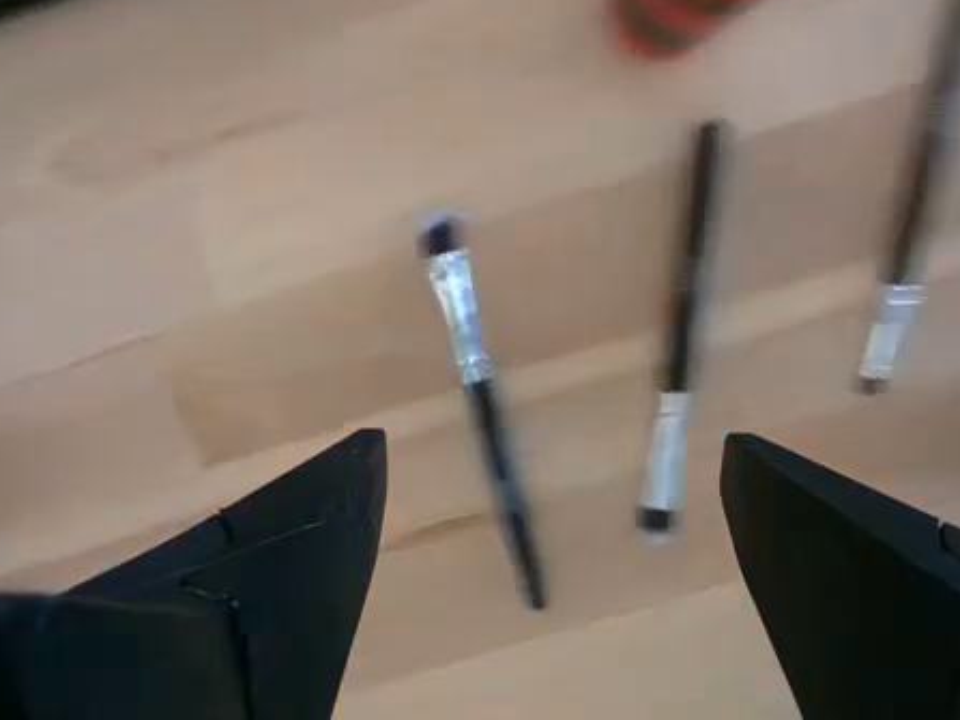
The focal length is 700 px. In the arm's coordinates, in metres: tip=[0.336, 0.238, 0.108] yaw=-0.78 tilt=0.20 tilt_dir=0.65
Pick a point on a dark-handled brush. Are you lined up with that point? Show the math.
Dark-handled brush: at (441, 243)
Spot straight below the gripper: (510, 345)
Offset right in the picture ≈ -0.022 m
Offset up in the picture ≈ 0.032 m
Picture right, in the arm's axes = (cos(yaw), sin(yaw)) = (cos(-0.78), sin(-0.78)) = (0.711, -0.703)
Picture up, in the arm's axes = (-sin(yaw), cos(yaw)) = (0.703, 0.711)
Move = offset right × picture right + offset up × picture up = -0.022 × (0.711, -0.703) + 0.032 × (0.703, 0.711) = (0.007, 0.038) m
Target = tip + move = (0.336, 0.238) + (0.007, 0.038) = (0.343, 0.276) m
Length of the move = √(0.007² + 0.038²) = 0.039 m
Lined up (within 0.02 m)? 0.039 ≥ 0.02, so no
